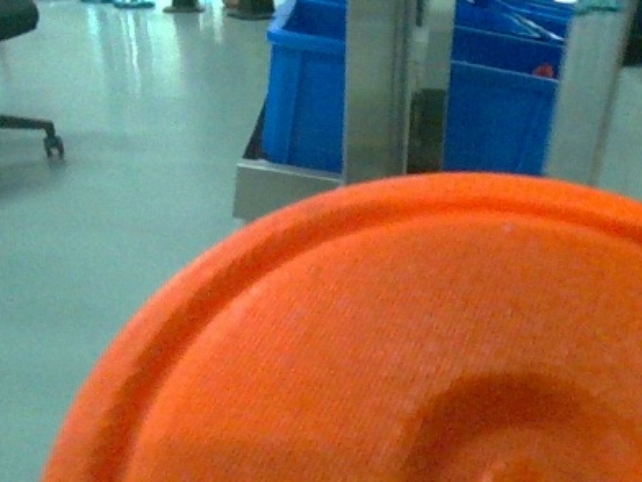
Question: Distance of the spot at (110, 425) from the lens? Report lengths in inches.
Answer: approximately 2.9 in

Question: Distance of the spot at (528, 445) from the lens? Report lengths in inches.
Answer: approximately 2.9 in

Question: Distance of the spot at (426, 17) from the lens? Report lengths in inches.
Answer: approximately 24.9 in

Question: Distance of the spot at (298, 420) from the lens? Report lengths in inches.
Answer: approximately 2.9 in

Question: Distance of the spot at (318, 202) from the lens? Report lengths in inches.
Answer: approximately 3.9 in

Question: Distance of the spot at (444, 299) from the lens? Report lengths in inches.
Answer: approximately 3.2 in

